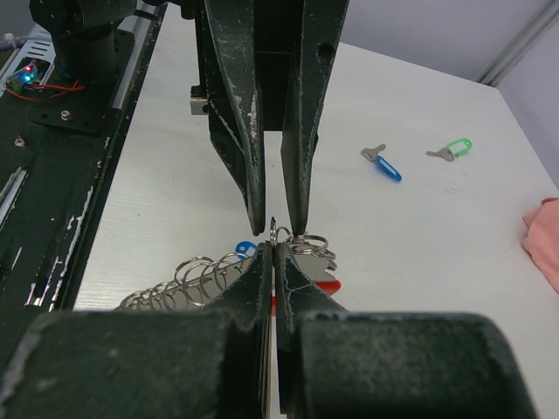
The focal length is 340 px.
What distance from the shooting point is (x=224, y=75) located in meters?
0.14

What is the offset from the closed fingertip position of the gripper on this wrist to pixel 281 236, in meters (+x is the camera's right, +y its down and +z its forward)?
(0.004, 0.011, 0.222)

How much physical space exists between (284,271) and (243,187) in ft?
0.26

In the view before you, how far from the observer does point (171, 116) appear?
1.381 ft

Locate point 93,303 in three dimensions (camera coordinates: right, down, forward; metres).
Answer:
(-0.156, 0.078, 0.283)

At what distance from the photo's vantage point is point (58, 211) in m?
0.31

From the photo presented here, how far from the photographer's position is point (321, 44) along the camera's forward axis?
0.15 metres

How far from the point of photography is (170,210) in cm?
35.0

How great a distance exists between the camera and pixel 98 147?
365mm

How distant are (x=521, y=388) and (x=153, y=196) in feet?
1.18

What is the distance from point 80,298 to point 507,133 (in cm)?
73.4

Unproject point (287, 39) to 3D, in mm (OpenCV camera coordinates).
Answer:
(4, -81, 161)

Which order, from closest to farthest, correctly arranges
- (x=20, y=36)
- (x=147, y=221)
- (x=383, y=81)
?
(x=147, y=221)
(x=20, y=36)
(x=383, y=81)

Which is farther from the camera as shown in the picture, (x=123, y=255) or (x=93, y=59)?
(x=93, y=59)

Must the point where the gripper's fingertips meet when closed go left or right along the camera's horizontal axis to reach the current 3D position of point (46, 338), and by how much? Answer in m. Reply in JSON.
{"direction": "left", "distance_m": 0.021}

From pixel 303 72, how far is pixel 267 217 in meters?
0.24

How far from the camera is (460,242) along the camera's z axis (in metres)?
0.45

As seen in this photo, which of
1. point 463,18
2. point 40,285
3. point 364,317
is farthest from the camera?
point 463,18

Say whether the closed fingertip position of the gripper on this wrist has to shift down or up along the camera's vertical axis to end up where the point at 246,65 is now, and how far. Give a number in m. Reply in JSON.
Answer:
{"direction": "up", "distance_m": 0.078}

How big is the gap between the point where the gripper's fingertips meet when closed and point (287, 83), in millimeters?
87

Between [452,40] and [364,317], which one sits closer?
[364,317]

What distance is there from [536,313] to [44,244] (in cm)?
54.8

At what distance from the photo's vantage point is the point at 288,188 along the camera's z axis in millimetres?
165

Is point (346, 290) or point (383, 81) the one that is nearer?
point (346, 290)

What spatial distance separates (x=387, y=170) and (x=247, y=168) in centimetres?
36.3

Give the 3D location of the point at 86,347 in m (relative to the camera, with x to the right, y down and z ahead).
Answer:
(-0.018, 0.013, 0.032)

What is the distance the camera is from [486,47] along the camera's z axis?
72.9 cm
